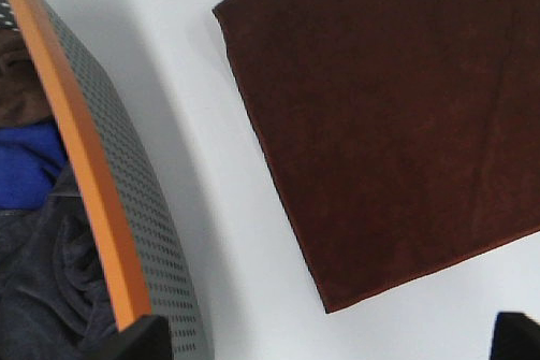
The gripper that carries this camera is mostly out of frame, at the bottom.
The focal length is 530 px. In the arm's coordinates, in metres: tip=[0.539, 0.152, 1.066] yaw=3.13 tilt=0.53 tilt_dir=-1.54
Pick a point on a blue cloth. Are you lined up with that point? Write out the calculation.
Blue cloth: at (27, 158)
Spot straight below the gripper: (329, 317)
Offset right in the image ≈ -0.237 m
Offset up in the image ≈ 0.119 m
Image right, in the arm's axes = (cos(yaw), sin(yaw)) = (cos(3.13), sin(3.13)) = (-1.000, 0.012)
Image up, in the arm's axes = (-sin(yaw), cos(yaw)) = (-0.012, -1.000)
Move = offset right × image right + offset up × image up = -0.237 × (-1.000, 0.012) + 0.119 × (-0.012, -1.000) = (0.236, -0.122) m
Target = tip + move = (0.539, 0.152) + (0.236, -0.122) = (0.775, 0.030) m
Length of the move = √(0.236² + (-0.122)²) = 0.266 m
Lined up (within 0.02 m)? 0.266 ≥ 0.02, so no
